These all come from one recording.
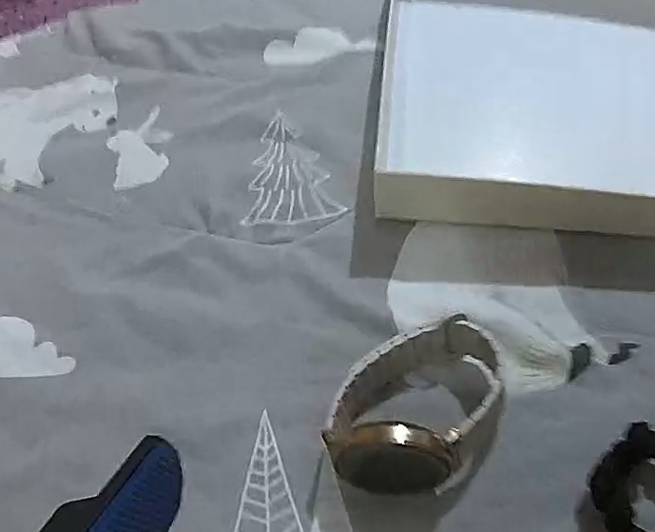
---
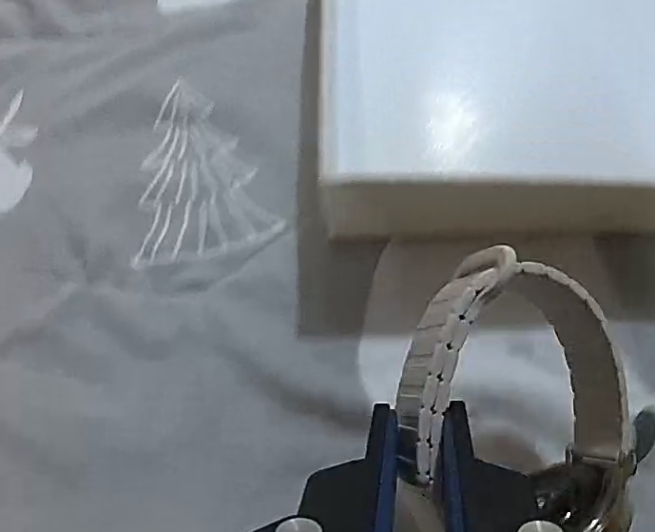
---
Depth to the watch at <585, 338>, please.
About 5.4 inches
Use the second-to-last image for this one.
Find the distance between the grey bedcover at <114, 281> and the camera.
About 10.8 inches
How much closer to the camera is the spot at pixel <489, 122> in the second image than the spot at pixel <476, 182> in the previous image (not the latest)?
1.6 inches
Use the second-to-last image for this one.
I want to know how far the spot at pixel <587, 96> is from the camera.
About 13.0 inches
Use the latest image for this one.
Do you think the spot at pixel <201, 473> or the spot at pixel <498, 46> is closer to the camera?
The spot at pixel <201, 473>
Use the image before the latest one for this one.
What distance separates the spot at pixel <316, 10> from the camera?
About 15.5 inches
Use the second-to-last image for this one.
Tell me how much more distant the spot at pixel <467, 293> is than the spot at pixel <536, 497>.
About 2.1 inches
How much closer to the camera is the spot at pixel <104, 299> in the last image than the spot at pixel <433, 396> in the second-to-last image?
1.8 inches
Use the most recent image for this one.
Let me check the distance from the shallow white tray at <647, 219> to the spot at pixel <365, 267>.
About 3.8 inches
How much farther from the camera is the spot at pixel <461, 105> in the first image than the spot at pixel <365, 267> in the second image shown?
5.6 inches
